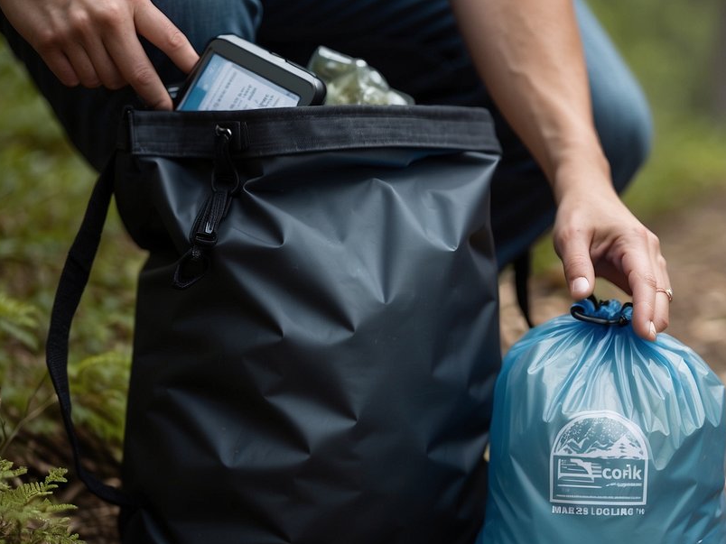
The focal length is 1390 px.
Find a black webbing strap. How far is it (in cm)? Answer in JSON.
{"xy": [65, 316], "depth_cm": 120.7}
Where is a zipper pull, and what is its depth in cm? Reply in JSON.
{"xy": [209, 212], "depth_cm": 115.5}
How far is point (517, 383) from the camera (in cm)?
117.3
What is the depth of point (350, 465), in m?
1.16
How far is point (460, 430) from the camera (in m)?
1.22
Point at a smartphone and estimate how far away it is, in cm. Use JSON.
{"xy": [246, 79], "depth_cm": 122.1}
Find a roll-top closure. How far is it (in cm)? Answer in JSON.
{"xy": [311, 129], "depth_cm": 117.1}
